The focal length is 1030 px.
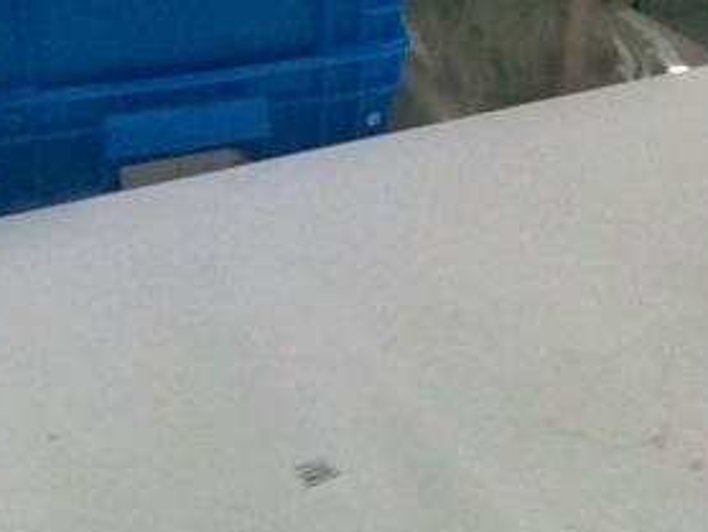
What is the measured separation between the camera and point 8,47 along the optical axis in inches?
22.38

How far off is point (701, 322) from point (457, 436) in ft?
0.52

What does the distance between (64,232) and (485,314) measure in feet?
0.76

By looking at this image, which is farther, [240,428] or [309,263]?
[309,263]

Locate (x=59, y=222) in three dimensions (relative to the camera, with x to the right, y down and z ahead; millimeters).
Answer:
(-166, -25, 571)

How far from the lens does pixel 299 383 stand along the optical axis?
1.552 ft

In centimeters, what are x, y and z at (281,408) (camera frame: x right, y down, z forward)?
(-3.3, 6.1, 45.8)

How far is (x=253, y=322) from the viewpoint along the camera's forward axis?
508 millimetres

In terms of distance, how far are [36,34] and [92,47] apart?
3.4 centimetres

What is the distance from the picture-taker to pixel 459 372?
485 millimetres

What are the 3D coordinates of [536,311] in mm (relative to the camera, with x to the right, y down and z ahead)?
(90, 22, 530)

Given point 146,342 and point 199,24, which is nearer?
point 146,342

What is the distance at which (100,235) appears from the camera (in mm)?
562

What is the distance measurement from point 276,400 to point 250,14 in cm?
26.7

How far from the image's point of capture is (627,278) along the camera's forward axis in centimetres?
55.9

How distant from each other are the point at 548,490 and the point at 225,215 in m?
0.25

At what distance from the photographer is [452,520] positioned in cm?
41.4

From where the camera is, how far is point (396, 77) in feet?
2.25

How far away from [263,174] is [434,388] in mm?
207

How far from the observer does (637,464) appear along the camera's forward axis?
443mm
